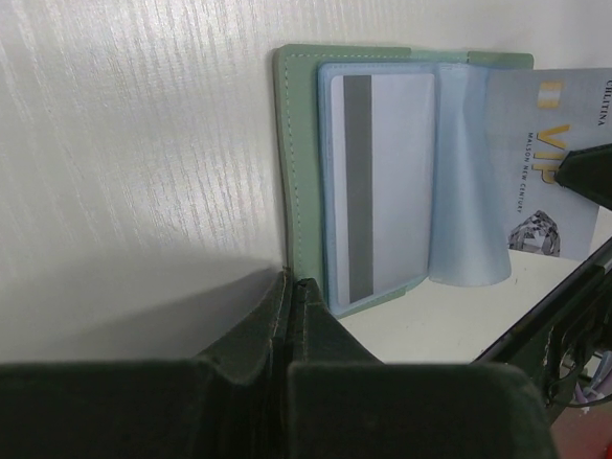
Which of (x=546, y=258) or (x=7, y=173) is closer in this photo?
(x=7, y=173)

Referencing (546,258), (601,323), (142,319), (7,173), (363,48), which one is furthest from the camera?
(601,323)

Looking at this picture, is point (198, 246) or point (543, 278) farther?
point (543, 278)

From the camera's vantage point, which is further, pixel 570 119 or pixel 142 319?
pixel 570 119

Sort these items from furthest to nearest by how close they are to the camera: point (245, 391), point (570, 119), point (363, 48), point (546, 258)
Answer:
point (546, 258), point (570, 119), point (363, 48), point (245, 391)

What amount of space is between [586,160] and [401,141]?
82 millimetres

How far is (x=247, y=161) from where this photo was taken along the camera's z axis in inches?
5.18

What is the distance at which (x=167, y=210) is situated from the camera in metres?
0.12

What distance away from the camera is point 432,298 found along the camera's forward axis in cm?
21.2

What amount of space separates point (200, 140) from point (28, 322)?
66mm

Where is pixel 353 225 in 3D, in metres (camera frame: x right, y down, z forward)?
(0.018, -0.002, 0.156)

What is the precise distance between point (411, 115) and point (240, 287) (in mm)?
93

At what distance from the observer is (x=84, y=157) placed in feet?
0.34

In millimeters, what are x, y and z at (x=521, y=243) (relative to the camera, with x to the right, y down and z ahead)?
(107, 7, 200)

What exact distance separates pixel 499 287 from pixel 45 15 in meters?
0.26

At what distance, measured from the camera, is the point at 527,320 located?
309mm

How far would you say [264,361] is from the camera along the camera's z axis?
0.07 meters

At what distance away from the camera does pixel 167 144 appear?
0.12 meters

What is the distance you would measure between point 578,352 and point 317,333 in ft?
1.23

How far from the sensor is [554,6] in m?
0.23

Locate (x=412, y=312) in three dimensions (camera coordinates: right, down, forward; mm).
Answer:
(54, 42, 204)

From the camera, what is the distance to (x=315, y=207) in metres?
0.15
